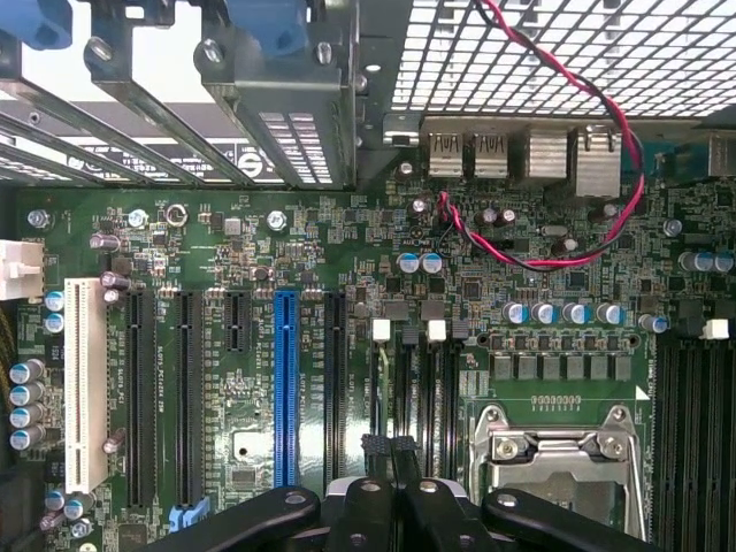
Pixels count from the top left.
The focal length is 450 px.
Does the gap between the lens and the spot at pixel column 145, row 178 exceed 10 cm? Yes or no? yes
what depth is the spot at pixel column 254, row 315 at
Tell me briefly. 19.4 cm from the camera.
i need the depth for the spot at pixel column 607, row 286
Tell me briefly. Maybe 19.7 cm.
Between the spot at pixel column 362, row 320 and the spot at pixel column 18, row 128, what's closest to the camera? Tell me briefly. The spot at pixel column 18, row 128 is closest.
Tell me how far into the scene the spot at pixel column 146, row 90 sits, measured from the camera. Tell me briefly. Somewhere near 9.1 cm.
